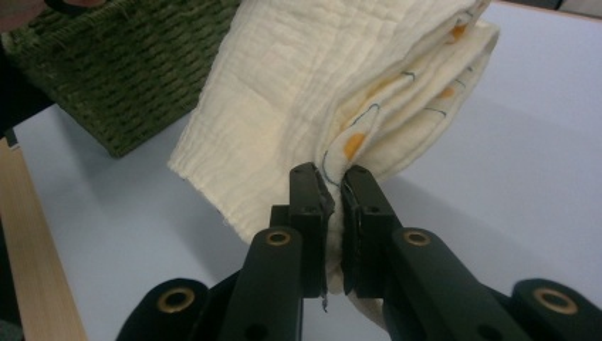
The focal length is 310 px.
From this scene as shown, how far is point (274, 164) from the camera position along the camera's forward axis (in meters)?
0.13

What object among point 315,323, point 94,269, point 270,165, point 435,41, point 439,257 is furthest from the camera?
point 94,269

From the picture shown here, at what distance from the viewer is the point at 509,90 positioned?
0.882 ft

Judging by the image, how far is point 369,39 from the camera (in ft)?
0.42

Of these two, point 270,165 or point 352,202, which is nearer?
point 352,202

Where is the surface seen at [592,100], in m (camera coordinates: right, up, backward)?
(0.234, 0.056, -0.246)

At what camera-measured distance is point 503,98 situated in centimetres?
26.4

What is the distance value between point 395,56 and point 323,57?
47mm

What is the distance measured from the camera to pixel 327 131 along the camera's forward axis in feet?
0.36

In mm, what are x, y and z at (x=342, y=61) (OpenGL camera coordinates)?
(18, 46, -132)

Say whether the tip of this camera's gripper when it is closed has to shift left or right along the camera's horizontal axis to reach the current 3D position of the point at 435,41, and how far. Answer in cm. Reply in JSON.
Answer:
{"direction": "right", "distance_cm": 3.7}

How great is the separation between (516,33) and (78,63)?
0.41 m

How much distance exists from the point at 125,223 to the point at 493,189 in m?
0.29

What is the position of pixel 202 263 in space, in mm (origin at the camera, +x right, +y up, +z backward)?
(-73, -69, -227)

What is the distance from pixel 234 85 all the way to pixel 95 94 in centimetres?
17.7

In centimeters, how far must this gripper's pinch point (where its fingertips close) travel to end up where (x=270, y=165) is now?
3.2

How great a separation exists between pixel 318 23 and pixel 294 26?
1.5 cm

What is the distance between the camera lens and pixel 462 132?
25.1cm

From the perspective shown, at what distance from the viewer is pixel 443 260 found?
2.41 inches

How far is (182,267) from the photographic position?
0.750ft

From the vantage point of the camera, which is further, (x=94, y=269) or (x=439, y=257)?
(x=94, y=269)

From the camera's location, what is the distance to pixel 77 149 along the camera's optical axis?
340mm

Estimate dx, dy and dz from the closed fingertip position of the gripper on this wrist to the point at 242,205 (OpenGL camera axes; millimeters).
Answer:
(-33, -8, -15)

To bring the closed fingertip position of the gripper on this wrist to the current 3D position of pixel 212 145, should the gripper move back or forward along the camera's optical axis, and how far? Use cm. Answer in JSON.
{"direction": "forward", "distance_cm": 4.7}

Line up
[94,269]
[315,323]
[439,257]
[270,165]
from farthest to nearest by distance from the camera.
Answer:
[94,269] > [315,323] > [270,165] > [439,257]

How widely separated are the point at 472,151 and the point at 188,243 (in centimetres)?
23.2

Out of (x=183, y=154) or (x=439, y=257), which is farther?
(x=183, y=154)
